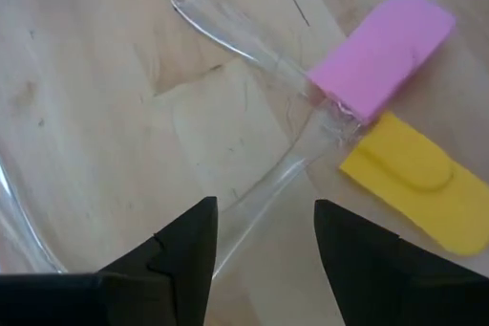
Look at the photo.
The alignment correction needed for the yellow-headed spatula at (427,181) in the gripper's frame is 6.4 cm to the right and 0.5 cm up.
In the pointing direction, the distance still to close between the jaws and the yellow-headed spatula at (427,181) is 1.4 cm.
